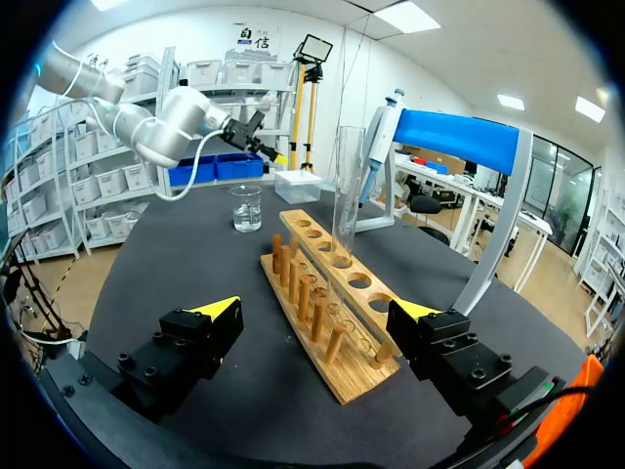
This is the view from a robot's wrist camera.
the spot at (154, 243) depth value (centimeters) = 33
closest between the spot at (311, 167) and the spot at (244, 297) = spot at (244, 297)
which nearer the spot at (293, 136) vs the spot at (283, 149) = spot at (293, 136)
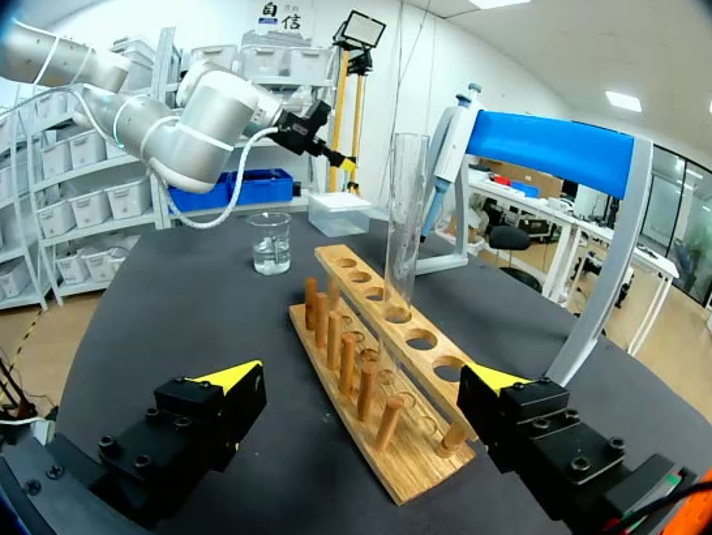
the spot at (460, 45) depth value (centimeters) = 227
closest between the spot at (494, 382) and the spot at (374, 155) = spot at (494, 382)
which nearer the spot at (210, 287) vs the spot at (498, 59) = spot at (210, 287)
